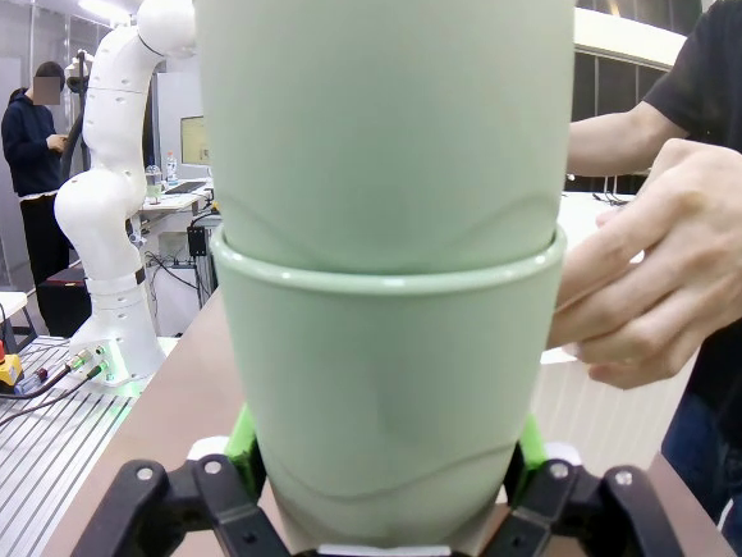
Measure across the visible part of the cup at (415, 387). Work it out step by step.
Actual span ≈ 6.0 cm
Endpoints: (244, 387), (531, 387)
Apparent span = 531 - 244 = 287 px
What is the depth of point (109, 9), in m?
3.819
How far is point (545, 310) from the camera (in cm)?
8.1
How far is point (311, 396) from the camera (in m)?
0.080
